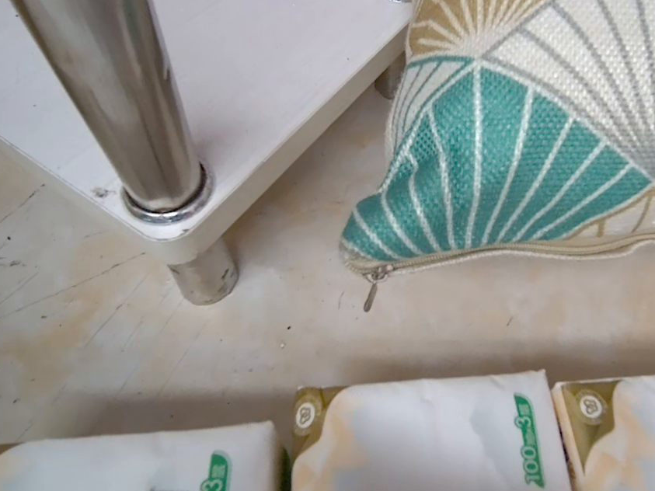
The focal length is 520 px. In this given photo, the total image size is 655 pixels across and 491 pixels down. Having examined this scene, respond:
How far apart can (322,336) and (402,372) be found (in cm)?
3.9

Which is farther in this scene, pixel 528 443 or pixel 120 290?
pixel 120 290

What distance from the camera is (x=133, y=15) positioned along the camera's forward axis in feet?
0.476

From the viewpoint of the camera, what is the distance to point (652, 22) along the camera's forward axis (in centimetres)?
14.2

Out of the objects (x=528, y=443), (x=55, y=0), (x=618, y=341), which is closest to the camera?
(x=55, y=0)

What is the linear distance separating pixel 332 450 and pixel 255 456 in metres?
0.024

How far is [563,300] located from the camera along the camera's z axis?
0.811ft

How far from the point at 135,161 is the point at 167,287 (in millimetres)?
93

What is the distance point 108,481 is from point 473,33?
0.165 metres

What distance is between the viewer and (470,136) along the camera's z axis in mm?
148

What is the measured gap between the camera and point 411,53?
18.8cm

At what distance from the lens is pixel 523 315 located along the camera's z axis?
0.244 metres

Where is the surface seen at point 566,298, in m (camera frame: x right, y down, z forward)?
(0.122, 0.025, 0.247)

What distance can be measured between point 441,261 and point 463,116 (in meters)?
0.044

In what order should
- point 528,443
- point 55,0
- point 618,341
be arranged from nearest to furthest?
1. point 55,0
2. point 528,443
3. point 618,341

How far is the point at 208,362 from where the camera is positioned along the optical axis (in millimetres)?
242

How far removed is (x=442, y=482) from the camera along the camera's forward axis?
0.156m

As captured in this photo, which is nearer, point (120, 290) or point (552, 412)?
point (552, 412)

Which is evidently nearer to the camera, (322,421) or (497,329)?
(322,421)

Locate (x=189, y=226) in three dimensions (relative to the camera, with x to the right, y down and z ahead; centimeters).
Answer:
(-4.6, -0.7, 19.9)

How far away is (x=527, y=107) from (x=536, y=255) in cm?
5.1

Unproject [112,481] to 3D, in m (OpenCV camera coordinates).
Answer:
(-0.059, 0.063, 0.167)

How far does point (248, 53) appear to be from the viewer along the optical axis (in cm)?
24.7
